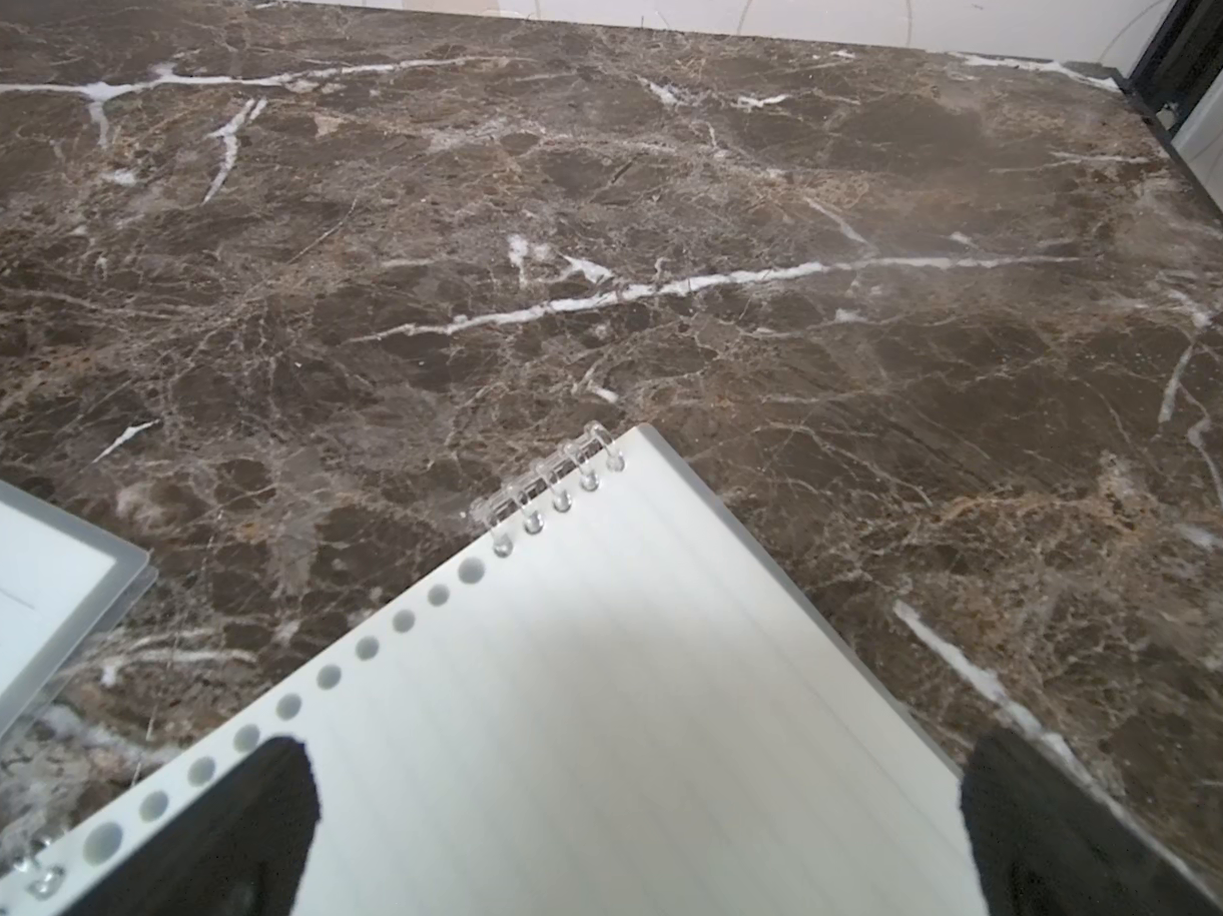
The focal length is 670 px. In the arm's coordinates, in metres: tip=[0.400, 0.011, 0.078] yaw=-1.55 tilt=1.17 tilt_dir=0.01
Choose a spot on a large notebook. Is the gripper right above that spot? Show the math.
Large notebook: pixel (633, 790)
Going straight down, the gripper lands at: (627, 844)
Gap right in the image: about 0.001 m
Gap up in the image: about 0.010 m
Image right, in the arm's axes = (cos(yaw), sin(yaw)) = (cos(-1.55), sin(-1.55)) = (0.021, -1.000)
Image up, in the arm's axes = (-sin(yaw), cos(yaw)) = (1.000, 0.021)
Move = gap right * image right + gap up * image up = 0.001 * (0.021, -1.000) + 0.010 * (1.000, 0.021) = (0.010, -0.001) m
New position = tip + move = (0.400, 0.011) + (0.010, -0.001) = (0.410, 0.010) m
Length of the move = sqrt(0.010^2 + (-0.001)^2) = 0.010 m
Lined up (within 0.02 m)? 0.010 < 0.02, so yes
